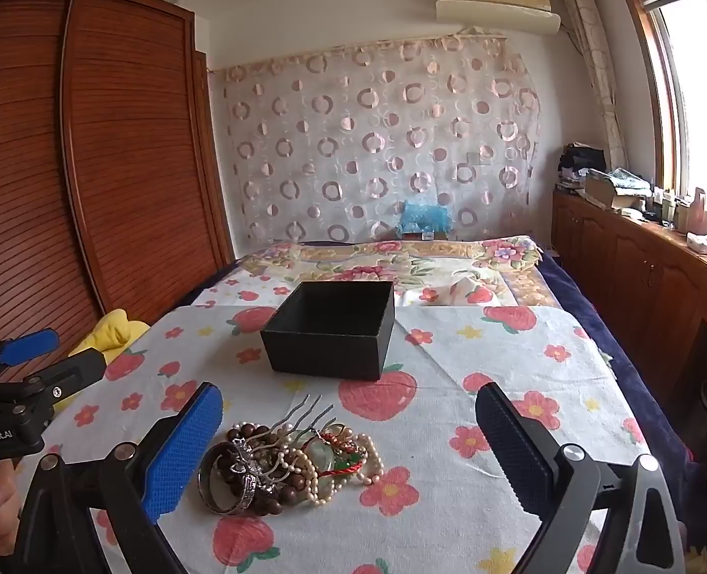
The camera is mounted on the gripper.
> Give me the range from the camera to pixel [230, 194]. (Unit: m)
The range from the camera to pixel [230, 194] is 2.25 m.
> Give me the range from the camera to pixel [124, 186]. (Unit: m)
The range from the camera to pixel [124, 186] is 0.83 m.
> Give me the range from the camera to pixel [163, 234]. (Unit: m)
The range from the camera to pixel [163, 234] is 1.05 m.
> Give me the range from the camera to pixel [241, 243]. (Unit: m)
The range from the camera to pixel [241, 243] is 2.42 m.
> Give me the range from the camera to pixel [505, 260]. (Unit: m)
The range from the camera to pixel [505, 260] is 1.24 m.
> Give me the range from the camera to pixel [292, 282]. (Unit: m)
The range from the camera to pixel [292, 282] is 1.27 m.
